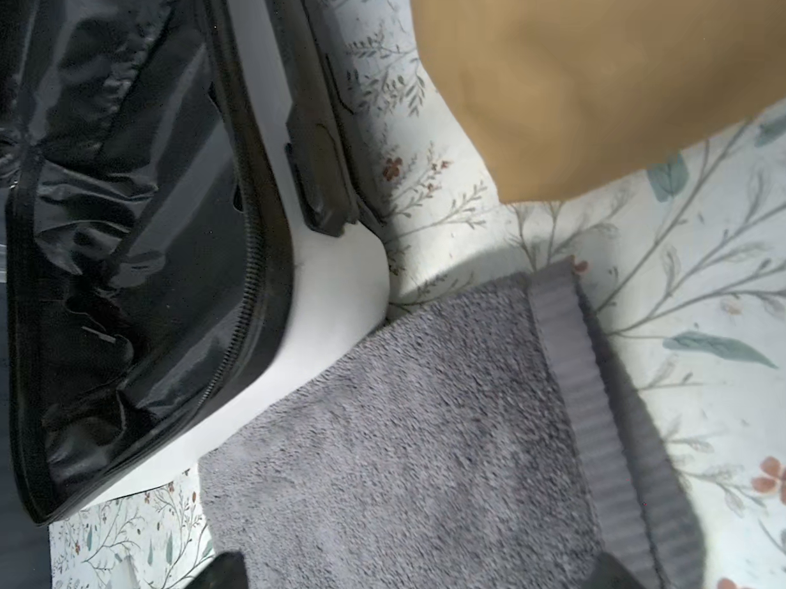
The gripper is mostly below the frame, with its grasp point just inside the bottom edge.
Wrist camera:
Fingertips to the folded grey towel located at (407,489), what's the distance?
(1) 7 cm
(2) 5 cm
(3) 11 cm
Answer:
(3) 11 cm
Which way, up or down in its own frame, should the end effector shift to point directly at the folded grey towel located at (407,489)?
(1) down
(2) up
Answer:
(1) down
